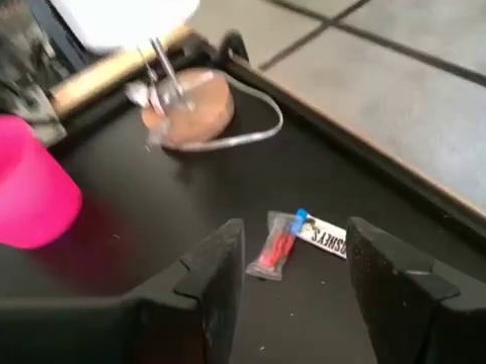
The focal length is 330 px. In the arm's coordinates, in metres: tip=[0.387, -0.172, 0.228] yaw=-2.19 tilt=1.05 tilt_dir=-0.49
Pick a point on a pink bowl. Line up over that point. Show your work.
Pink bowl: pixel (9, 191)
Spot straight below the gripper: (332, 362)
Error right in the image ≈ -0.319 m
Error up in the image ≈ 0.157 m
Image right, in the arm's axes = (cos(yaw), sin(yaw)) = (cos(-2.19), sin(-2.19)) = (-0.580, -0.814)
Image up, in the arm's axes = (-sin(yaw), cos(yaw)) = (0.814, -0.580)
Move = error right · image right + error up · image up = -0.319 · (-0.580, -0.814) + 0.157 · (0.814, -0.580) = (0.313, 0.169) m
Goal = tip + move = (0.387, -0.172) + (0.313, 0.169) = (0.700, -0.003) m
Length of the move = √(0.313² + 0.169²) = 0.356 m
Lined up already (within 0.02 m)? 0.356 ≥ 0.02, so no
